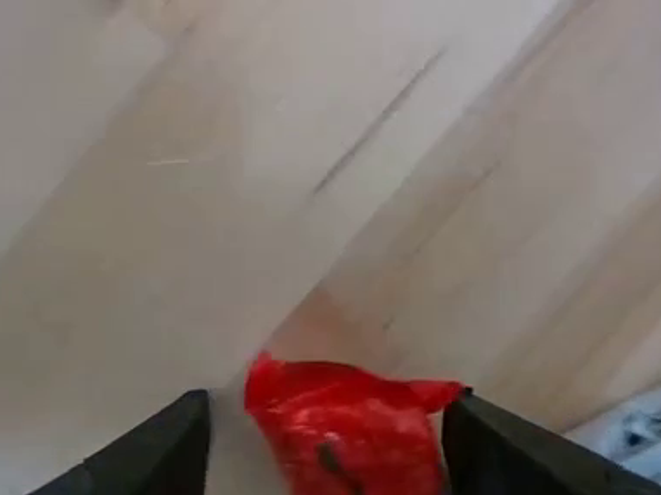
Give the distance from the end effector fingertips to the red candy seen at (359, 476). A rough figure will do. 0.02 m
